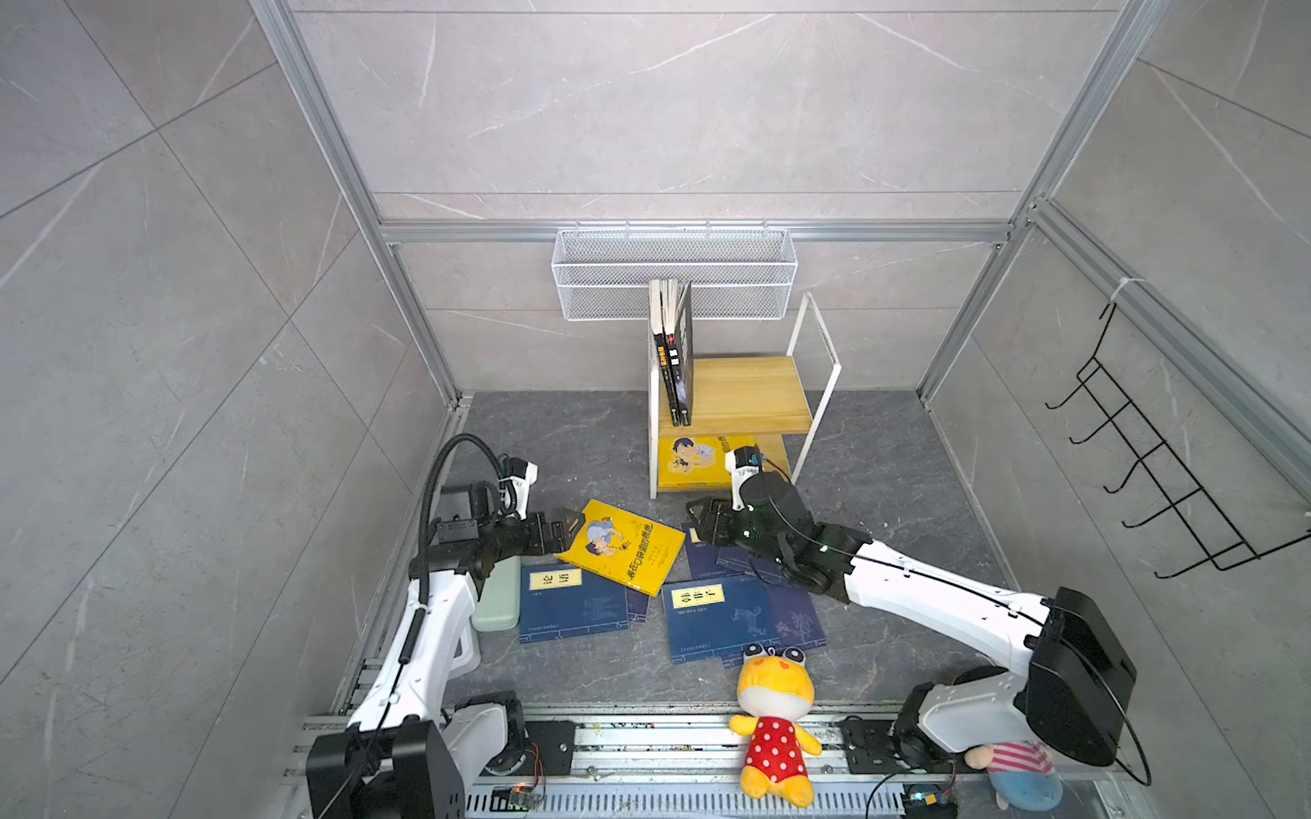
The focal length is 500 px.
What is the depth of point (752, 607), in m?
0.873
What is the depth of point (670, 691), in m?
0.805
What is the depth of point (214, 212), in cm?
62.0
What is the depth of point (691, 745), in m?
0.764
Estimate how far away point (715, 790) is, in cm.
71.6
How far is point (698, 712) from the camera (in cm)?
80.4
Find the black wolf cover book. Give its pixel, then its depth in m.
(687, 390), 0.839 m
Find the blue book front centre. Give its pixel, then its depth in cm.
(715, 619), 86.7 cm
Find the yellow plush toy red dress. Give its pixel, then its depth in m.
(776, 686), 0.736 m
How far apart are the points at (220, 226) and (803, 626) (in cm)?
102.4
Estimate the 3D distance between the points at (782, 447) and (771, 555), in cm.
47.9
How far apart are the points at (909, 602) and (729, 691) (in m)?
0.401
